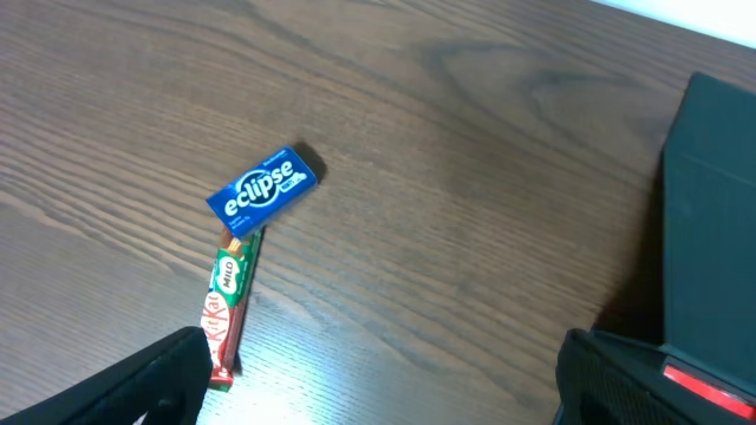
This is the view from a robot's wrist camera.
> Lateral offset, tool tip to the blue packet?
[1] right: 9.6 cm
[2] left: 9.6 cm
2
> Lateral offset, tool tip to the green-and-red KitKat Milo bar?
[1] right: 12.2 cm
[2] left: 12.2 cm
2
> Compute the distance along the gripper's forward axis from the finger tips to the green-and-red KitKat Milo bar.
[1] 33.5 cm
[2] 72.1 cm
[3] 15.5 cm
[4] 155.5 cm
3
